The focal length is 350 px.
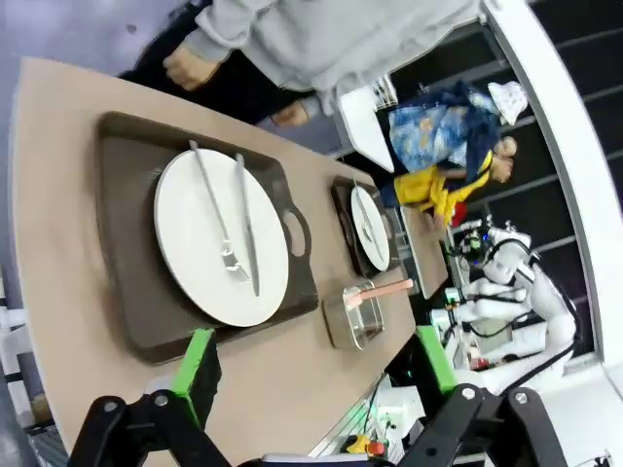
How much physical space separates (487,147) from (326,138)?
1.731 meters

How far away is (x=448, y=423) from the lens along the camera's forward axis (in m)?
0.085

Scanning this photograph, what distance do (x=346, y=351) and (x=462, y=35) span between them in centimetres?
565.2

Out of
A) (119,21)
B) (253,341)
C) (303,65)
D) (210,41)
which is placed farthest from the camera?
(119,21)

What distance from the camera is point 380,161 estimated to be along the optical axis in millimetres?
1573

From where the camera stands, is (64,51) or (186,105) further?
(64,51)

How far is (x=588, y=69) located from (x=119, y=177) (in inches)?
222.54

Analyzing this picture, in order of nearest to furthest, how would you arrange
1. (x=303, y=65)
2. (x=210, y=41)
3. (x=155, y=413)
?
(x=155, y=413), (x=210, y=41), (x=303, y=65)

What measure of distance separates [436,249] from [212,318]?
8.590 feet

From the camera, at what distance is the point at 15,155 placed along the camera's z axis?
0.253 meters

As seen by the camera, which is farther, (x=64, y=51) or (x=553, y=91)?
(x=553, y=91)

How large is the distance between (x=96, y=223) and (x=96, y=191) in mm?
37

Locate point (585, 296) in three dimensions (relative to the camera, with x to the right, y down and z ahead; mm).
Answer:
(3524, 735, 3518)

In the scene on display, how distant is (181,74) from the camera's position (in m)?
0.600

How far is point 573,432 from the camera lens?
2476mm

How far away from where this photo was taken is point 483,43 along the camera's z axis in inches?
174.18

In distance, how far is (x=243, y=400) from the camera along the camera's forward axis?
0.434 metres

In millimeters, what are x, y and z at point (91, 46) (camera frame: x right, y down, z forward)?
(-1001, -880, 1220)

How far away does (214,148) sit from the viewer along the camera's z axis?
51.4 centimetres

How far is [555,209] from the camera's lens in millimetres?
3791

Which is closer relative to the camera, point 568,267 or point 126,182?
point 126,182

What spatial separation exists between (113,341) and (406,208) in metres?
2.155

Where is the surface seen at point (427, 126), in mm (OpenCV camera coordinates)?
(686, -656, 1924)
